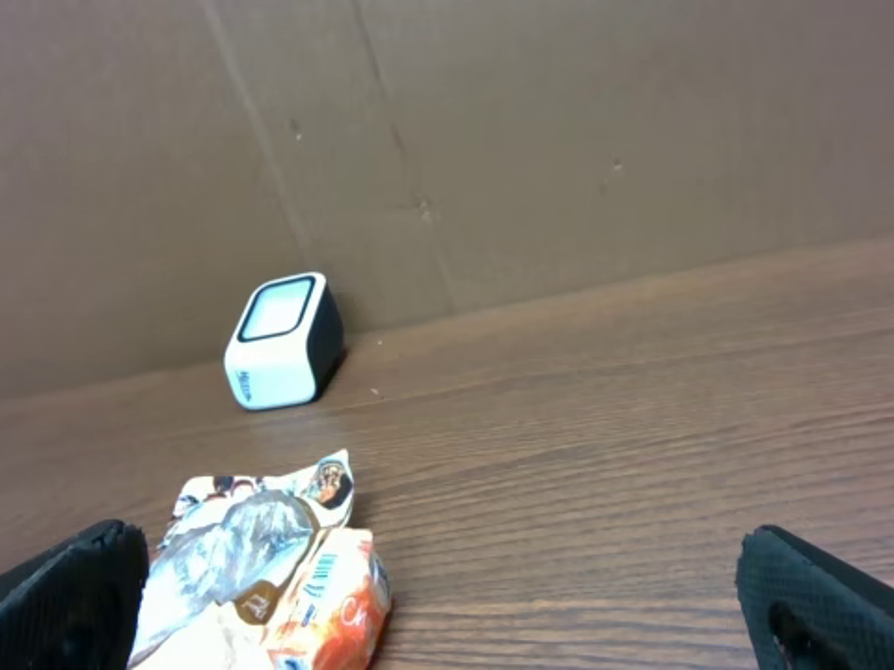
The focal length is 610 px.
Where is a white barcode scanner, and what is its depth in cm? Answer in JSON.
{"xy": [282, 360], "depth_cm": 55.5}
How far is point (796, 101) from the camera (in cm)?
51.4
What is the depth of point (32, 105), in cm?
64.6
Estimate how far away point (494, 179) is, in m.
0.592
